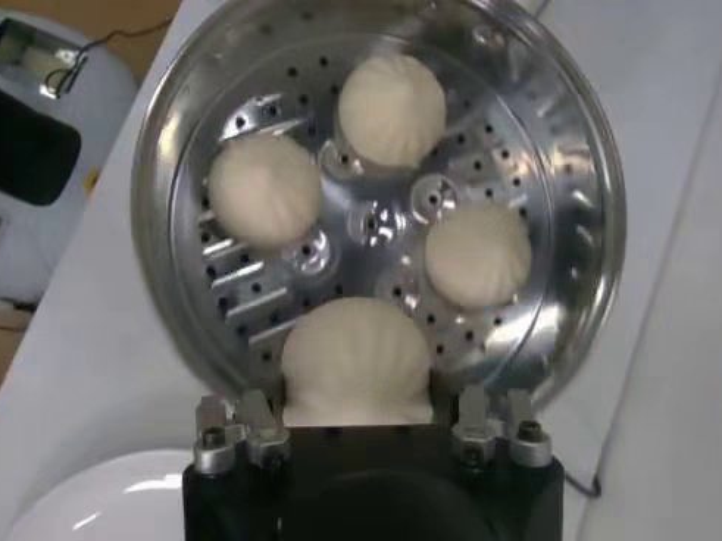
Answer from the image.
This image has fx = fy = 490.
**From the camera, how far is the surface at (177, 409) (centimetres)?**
It's roughly 45.9 centimetres from the lens.

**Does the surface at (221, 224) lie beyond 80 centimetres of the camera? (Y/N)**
N

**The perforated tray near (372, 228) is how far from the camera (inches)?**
Roughly 13.9 inches from the viewpoint.

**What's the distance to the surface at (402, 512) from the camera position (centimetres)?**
The camera is 11.1 centimetres from the surface at (402, 512).

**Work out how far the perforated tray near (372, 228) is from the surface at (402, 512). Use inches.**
Approximately 10.2 inches.

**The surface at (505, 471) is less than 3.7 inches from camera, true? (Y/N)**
N

